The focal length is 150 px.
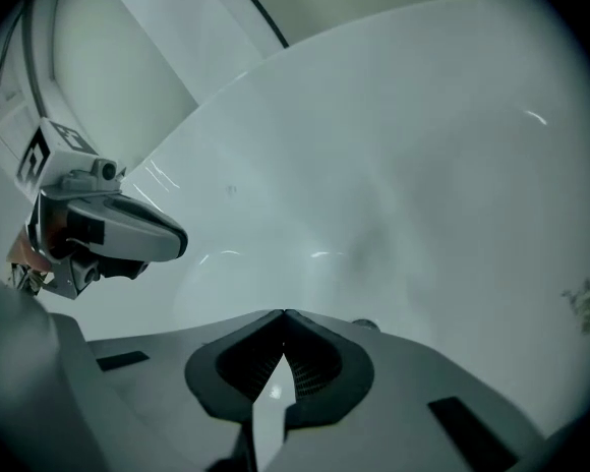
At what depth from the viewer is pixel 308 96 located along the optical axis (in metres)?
0.20

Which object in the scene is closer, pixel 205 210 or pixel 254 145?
pixel 254 145

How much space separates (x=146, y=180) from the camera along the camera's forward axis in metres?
0.39

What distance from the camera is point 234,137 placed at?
10.56 inches

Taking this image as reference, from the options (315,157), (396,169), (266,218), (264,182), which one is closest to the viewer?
(396,169)

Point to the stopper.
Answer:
(365, 325)

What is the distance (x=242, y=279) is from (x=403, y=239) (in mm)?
417

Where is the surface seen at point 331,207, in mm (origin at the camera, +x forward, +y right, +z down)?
(318, 76, -61)

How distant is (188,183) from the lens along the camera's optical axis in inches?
15.04

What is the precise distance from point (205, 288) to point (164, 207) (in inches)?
12.62

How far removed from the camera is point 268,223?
0.39m

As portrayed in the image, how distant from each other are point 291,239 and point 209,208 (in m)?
0.26

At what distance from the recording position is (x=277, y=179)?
0.32 m

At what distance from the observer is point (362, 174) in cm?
24.3

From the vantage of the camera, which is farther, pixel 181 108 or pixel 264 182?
pixel 181 108

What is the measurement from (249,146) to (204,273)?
43.2cm

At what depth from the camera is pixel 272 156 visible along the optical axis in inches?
11.04

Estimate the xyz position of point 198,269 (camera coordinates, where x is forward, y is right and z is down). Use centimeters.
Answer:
(48.7, -34.5, 12.0)
